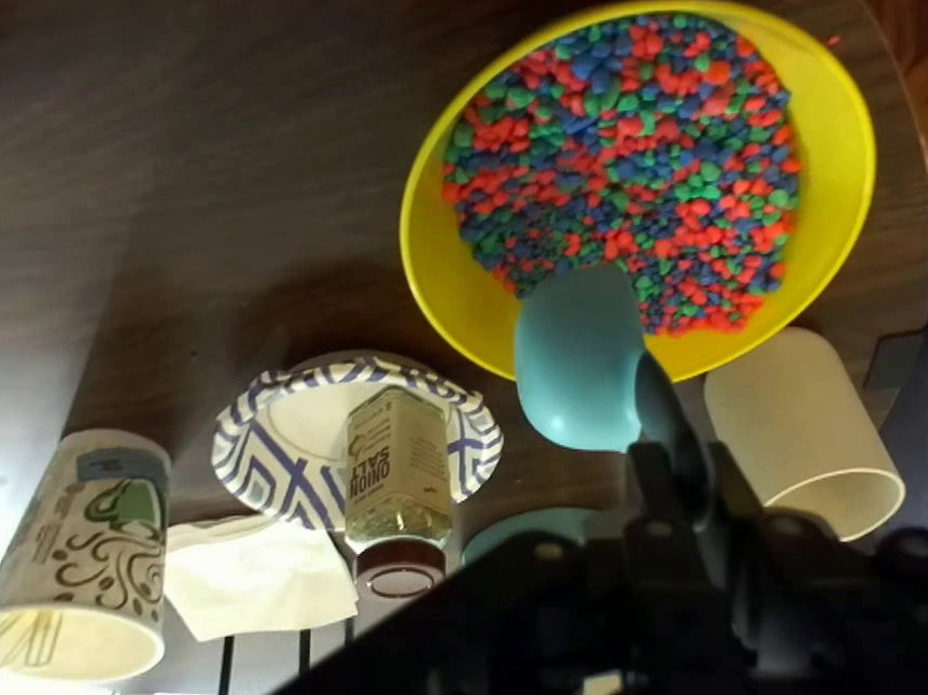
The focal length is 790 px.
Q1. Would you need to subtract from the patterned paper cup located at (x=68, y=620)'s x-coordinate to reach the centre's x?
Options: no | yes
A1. no

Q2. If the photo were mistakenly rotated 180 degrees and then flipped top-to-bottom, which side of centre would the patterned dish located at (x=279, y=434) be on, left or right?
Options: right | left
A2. right

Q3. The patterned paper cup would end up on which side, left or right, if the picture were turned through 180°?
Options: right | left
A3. right

